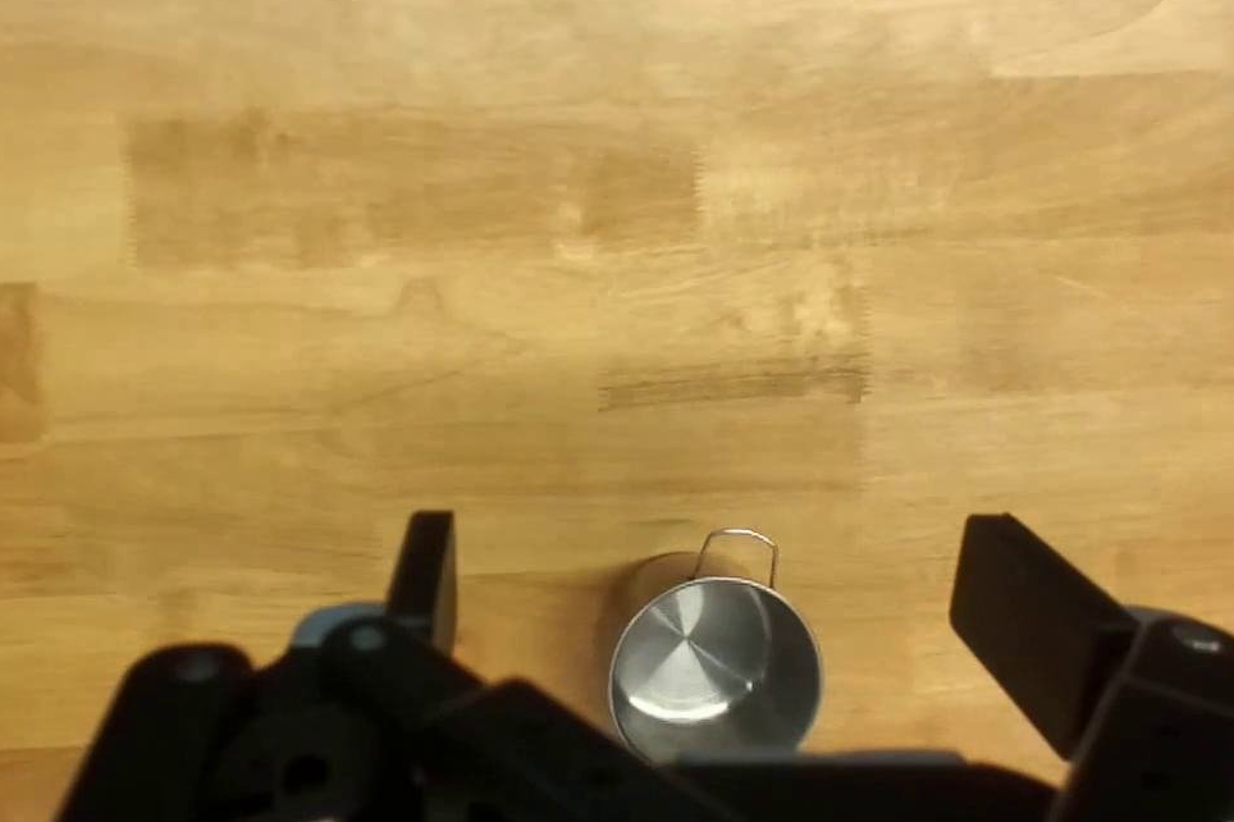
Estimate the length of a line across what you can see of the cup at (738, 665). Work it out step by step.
Real size ≈ 10.1 cm
Endpoints: (608, 674), (820, 661)
Apparent size = √((820 − 608)² + (674 − 661)²) = 212 px
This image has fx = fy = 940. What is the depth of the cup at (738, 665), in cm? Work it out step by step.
Depth = focal length × real size ÷ apparent size = 940 × 10.1 ÷ 212 = 44.8 cm
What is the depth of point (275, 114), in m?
0.44
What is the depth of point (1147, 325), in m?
0.46
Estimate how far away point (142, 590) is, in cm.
46.4
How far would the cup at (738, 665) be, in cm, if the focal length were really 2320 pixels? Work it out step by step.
Depth = focal length × real size ÷ apparent size = 2320 × 10.1 ÷ 212 = 110.5 cm
